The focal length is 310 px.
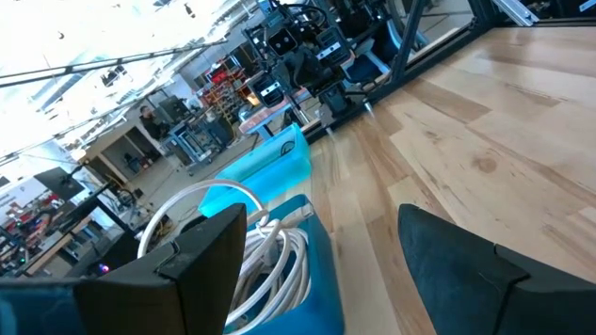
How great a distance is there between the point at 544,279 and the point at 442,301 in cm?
2.8

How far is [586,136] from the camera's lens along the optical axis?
0.292 meters

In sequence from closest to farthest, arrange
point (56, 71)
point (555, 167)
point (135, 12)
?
point (555, 167), point (56, 71), point (135, 12)

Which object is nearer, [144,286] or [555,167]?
[144,286]

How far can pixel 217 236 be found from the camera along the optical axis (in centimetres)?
7.7

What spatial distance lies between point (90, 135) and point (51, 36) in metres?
1.336

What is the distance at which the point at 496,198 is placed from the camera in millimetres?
298

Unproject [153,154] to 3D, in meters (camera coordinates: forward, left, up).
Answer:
(4.730, 2.252, 0.197)

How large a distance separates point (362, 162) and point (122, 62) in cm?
493.0

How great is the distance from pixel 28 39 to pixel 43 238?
231.3 centimetres

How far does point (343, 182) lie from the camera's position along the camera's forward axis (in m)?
0.515

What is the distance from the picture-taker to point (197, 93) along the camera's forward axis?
184.62 inches

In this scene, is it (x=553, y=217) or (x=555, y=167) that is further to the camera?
(x=555, y=167)

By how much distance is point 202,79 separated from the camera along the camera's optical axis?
15.314 feet

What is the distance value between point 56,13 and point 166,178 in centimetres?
245.7

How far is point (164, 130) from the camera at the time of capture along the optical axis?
4.706 meters

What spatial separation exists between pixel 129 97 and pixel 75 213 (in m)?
1.955

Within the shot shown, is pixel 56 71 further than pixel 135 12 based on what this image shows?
No

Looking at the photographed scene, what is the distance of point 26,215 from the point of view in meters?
3.313

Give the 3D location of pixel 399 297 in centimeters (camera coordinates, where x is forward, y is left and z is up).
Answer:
(27.5, -9.3, -11.9)

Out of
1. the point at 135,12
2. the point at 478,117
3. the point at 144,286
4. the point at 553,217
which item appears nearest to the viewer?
the point at 144,286

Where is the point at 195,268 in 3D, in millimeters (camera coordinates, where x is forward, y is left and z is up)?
(65, 22, -22)

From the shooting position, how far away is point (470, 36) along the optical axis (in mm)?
680
